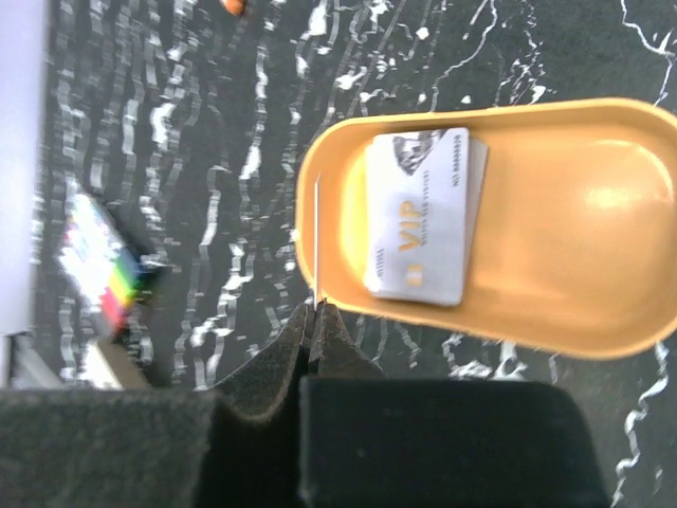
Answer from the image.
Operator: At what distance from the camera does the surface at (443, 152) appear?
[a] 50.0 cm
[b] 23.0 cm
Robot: b
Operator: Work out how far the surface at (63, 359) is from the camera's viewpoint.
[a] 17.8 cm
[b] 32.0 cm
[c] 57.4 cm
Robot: c
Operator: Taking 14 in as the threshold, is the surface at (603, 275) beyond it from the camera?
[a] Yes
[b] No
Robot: b
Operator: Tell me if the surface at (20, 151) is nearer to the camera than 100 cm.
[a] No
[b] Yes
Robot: b
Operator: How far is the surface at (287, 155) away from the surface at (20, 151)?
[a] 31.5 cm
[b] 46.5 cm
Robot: b
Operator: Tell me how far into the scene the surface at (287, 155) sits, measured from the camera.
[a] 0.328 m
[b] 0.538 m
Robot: a
